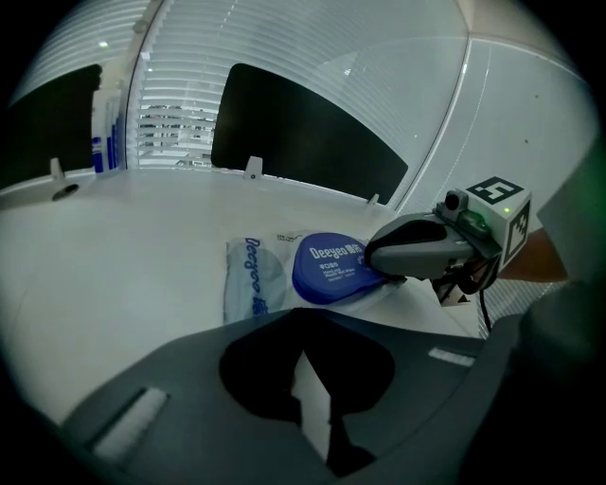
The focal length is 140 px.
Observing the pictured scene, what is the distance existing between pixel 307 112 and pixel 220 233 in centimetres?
34.7

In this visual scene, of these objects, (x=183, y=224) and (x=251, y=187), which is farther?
(x=251, y=187)

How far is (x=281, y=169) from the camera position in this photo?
35.7cm

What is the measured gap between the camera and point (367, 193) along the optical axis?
0.582 metres

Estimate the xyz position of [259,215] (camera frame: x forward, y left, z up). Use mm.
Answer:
(217, 70, 40)

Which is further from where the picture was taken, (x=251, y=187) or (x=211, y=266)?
(x=251, y=187)

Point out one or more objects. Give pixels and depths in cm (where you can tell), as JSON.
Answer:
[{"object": "white table", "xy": [115, 247]}, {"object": "black monitor", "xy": [303, 134], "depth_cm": 31.5}, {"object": "wet wipes pack", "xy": [248, 281]}, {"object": "blue lid", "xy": [330, 270]}]

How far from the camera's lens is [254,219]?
20.5 cm

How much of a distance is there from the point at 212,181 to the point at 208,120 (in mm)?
139

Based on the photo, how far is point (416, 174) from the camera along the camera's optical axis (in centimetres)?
68.5

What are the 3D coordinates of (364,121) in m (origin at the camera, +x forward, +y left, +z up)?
(0.362, -0.193, 0.387)

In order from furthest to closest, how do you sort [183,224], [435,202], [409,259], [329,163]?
[435,202], [329,163], [183,224], [409,259]

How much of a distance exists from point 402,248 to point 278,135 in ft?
1.149

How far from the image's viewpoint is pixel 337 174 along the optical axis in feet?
1.470

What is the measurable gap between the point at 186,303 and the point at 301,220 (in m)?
0.208

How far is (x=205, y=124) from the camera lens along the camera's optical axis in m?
0.220

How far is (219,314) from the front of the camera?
0.094m

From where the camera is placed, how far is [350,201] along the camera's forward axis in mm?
508
